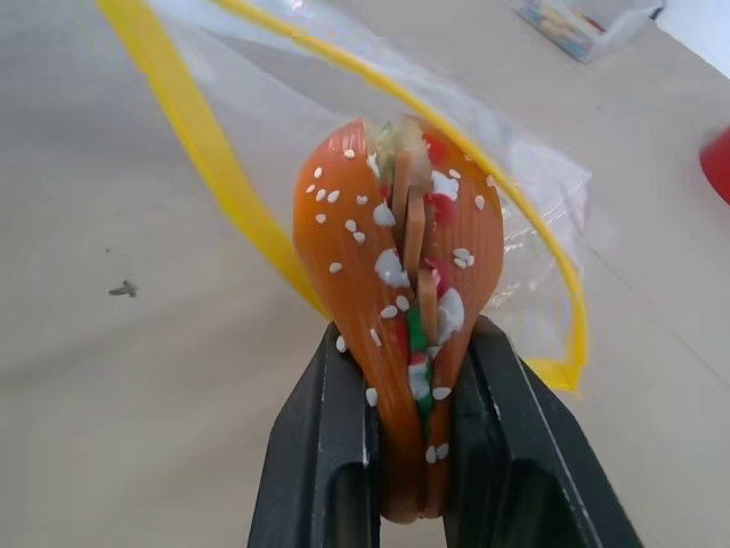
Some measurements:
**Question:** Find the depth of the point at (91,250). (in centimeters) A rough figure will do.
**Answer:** The point at (91,250) is at a depth of 15 cm.

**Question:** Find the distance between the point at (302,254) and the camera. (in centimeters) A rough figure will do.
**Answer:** Relative to the camera, the point at (302,254) sits at a depth of 7 cm.

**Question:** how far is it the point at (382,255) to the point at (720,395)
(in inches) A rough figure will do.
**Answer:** Straight-line distance, the point at (382,255) to the point at (720,395): 9 in.

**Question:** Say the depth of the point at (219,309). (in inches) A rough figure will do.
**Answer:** The estimated depth of the point at (219,309) from the camera is 6 in.

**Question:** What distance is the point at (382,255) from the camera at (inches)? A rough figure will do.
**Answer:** The range from the camera to the point at (382,255) is 3 in.

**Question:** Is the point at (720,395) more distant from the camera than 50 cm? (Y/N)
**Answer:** N

